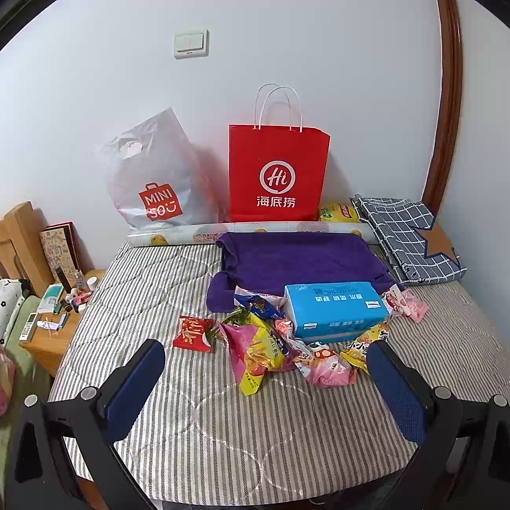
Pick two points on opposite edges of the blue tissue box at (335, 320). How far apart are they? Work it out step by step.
Actual size: about 9.1 cm
Edges: (334, 283), (337, 341)
Apparent size = sqrt((337 - 334)^2 + (341 - 283)^2) = 58 px
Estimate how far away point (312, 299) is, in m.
0.348
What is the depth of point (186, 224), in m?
0.550
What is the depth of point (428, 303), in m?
0.435
